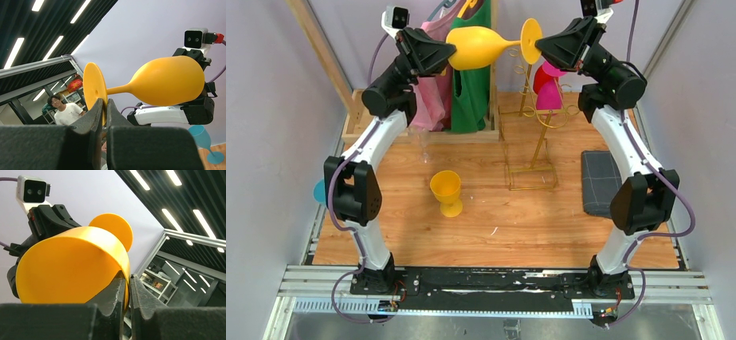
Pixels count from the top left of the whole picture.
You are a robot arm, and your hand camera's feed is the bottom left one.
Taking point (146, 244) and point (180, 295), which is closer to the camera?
point (146, 244)

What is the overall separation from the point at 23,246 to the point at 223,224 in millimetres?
2851

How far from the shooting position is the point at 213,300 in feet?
12.831

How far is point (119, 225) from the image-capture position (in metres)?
0.270

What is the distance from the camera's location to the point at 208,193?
2205 millimetres

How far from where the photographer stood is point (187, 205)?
2.701 m

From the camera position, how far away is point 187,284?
446.5 cm

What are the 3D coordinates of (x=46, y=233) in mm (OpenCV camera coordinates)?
(-112, -36, 310)

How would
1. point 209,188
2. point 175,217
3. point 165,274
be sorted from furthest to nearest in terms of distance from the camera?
point 165,274
point 175,217
point 209,188

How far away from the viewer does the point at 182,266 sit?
4.633 meters

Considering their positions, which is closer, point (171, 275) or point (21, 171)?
point (21, 171)

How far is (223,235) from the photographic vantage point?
2.728 m

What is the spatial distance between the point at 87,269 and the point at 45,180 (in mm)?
644

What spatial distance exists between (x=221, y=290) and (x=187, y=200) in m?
2.527

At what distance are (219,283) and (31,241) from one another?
4536 mm

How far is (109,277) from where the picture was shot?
0.175 metres

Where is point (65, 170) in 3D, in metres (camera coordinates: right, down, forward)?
(-0.189, -0.338, 0.723)
